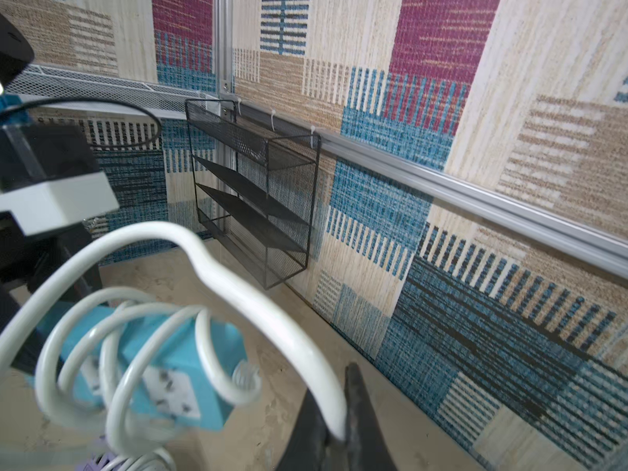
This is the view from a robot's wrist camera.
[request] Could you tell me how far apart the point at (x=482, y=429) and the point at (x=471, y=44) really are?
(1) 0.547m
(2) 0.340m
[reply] (1)
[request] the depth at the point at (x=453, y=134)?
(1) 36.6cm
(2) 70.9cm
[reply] (1)
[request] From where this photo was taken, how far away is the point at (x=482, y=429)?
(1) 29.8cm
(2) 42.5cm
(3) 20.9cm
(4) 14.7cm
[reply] (2)
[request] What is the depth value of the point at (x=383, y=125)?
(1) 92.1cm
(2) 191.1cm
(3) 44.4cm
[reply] (3)
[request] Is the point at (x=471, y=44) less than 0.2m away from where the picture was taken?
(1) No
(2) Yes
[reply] (1)
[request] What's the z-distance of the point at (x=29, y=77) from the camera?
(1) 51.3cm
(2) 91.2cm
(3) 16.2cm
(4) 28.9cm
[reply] (1)
